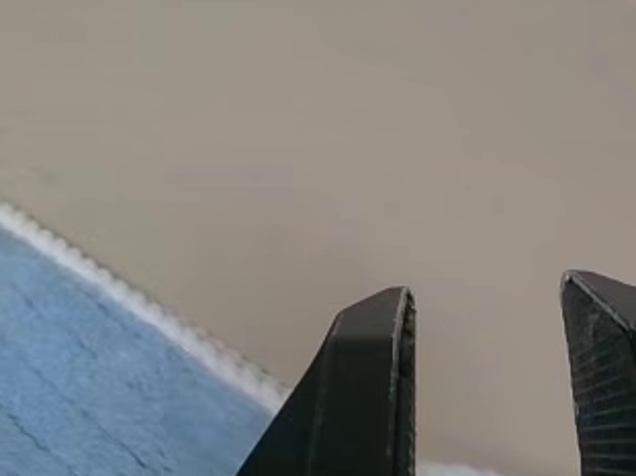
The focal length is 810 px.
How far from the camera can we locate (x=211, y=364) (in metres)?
0.21

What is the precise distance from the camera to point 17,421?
196mm

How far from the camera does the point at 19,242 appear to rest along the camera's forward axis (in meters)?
0.26

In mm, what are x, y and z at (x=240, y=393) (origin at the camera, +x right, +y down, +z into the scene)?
(-19, 38, 201)

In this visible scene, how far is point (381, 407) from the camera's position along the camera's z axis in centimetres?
7.1

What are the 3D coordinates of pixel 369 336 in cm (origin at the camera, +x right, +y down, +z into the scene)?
(0.5, 1.0, 8.1)

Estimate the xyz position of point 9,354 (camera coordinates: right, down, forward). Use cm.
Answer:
(-7.8, 3.0, 21.4)

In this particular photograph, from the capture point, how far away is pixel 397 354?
0.08 metres

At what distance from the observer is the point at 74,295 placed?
234mm

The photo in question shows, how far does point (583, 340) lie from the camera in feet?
0.29

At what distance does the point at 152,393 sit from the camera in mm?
201

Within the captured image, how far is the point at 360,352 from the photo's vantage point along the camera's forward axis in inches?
3.09
